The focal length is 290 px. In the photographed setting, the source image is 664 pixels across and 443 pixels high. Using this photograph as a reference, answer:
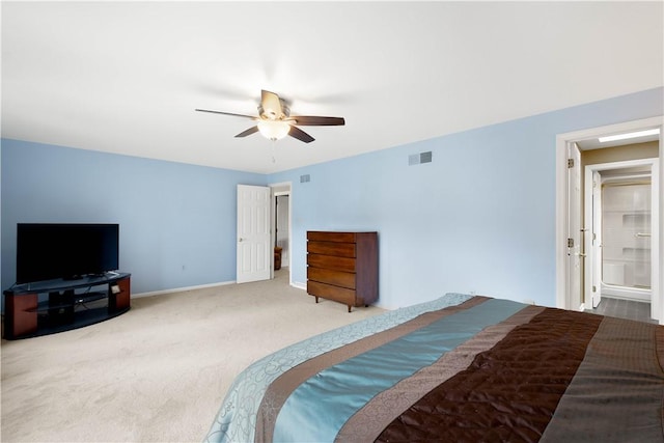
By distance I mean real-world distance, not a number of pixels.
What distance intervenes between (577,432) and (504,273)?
2677mm

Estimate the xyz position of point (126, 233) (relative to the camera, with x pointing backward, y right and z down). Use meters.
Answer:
(-4.66, -3.30, 0.20)

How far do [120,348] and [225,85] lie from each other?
8.83 ft

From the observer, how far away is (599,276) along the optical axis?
459 cm

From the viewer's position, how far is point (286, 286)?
5.62 meters

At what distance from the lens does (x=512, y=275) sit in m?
3.09

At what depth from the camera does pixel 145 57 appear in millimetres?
1939

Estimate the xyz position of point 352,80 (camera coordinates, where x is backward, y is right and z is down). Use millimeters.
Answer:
(-2260, 157, -1097)

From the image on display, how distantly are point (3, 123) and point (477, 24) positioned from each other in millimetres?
4735

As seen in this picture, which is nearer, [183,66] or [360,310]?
[183,66]

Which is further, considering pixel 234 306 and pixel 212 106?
pixel 234 306

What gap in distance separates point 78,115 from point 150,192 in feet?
6.76

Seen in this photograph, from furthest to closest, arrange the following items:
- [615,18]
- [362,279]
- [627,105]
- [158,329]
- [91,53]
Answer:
[362,279] > [158,329] > [627,105] > [91,53] > [615,18]

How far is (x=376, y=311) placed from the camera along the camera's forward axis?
13.4 feet

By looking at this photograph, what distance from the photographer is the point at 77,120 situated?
313cm

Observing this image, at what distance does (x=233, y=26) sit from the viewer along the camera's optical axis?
1644 millimetres

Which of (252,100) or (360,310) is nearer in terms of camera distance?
(252,100)

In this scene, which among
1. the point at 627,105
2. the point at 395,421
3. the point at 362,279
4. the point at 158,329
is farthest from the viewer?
the point at 362,279

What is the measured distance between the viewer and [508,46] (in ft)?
5.97

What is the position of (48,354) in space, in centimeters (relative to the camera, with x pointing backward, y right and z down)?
(-273, -266, 125)

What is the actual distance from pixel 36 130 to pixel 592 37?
17.5 feet

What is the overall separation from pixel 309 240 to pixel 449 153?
240cm

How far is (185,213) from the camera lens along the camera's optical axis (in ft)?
17.4
